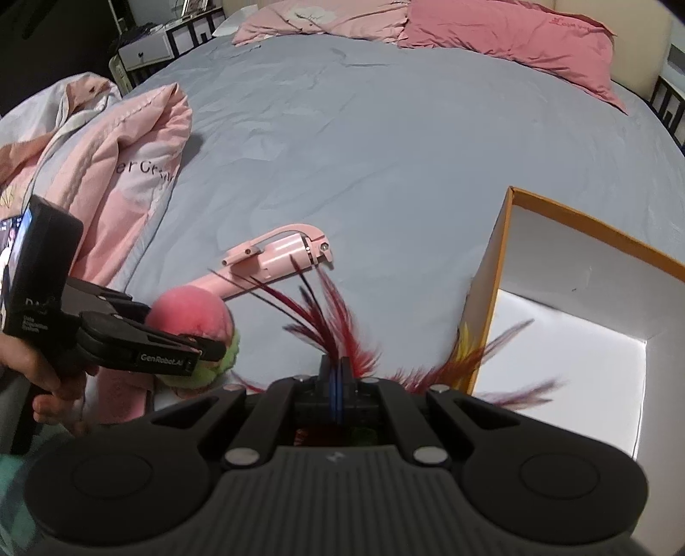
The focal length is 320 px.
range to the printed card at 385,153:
Printed card not found.
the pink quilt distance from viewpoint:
33.9 centimetres.
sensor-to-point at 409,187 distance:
36.5 centimetres.
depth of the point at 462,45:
66.3 centimetres.
